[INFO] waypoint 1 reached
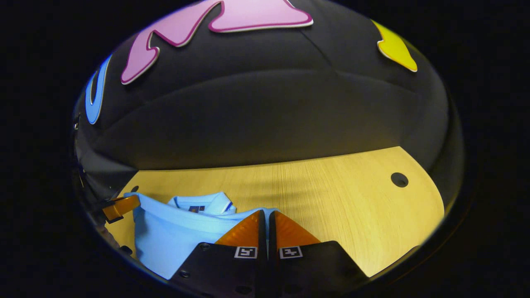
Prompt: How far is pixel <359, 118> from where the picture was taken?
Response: 0.214 m

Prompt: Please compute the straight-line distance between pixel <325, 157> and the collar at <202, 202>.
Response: 0.322 m

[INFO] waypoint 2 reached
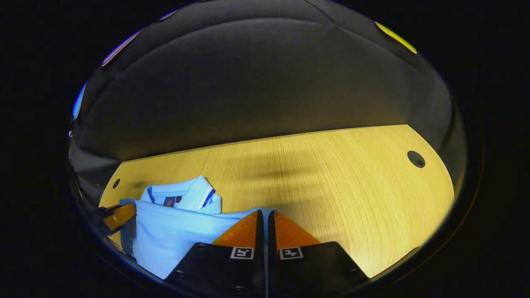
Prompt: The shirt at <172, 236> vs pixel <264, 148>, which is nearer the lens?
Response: the shirt at <172, 236>

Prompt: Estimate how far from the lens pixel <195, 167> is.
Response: 0.237 m

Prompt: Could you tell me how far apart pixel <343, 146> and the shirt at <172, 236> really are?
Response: 0.328 m

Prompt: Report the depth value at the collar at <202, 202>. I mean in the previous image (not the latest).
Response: 0.253 m

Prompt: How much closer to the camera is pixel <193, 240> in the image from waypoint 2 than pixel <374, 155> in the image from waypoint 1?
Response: 0.166 m

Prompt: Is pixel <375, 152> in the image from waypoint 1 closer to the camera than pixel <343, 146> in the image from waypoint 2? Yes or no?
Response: no

